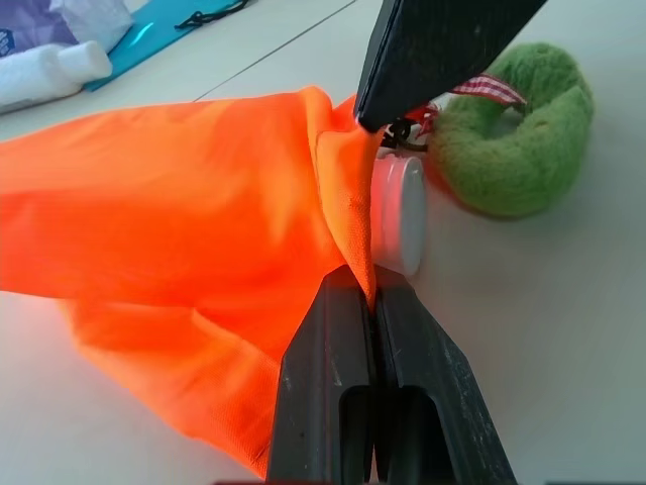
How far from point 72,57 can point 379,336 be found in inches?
14.49

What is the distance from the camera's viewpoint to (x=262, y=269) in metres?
0.121

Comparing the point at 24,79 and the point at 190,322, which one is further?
the point at 24,79

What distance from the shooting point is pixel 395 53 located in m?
0.075

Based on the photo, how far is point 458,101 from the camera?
0.156m

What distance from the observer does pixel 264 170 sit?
0.133 m

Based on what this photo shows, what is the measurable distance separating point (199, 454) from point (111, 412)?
4.2cm

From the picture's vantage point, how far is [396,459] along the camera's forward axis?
6.4 cm

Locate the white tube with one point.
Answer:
[398, 212]

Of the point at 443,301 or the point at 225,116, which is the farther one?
the point at 225,116

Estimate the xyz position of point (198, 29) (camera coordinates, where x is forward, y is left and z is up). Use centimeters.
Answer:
(36.1, 11.4, 19.6)

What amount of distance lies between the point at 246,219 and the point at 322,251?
28 mm

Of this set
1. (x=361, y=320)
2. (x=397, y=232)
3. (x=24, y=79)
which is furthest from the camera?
(x=24, y=79)

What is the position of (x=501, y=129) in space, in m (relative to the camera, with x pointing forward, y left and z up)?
(0.155, -0.069, 0.045)

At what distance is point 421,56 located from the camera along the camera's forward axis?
7.6 centimetres

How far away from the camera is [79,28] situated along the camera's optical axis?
35.5 centimetres

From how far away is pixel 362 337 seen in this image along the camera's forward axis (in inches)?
2.68
